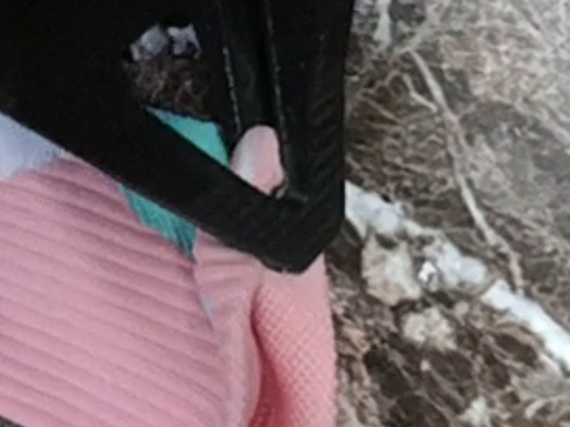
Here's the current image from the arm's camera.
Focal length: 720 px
Which is nearer to the camera, would you say: point (253, 76) or point (83, 291)? Return JSON.
=> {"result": "point (253, 76)"}
Estimate the true distance between point (114, 404) and point (177, 278). Answer in centimetres. Return JSON.
=> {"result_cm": 3.2}
How far from the camera would you say point (114, 404) is, in centimetres? Return JSON.
=> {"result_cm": 15.2}
What distance separates point (474, 70) from the camera, in centimetres? Return JSON.
=> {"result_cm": 14.2}
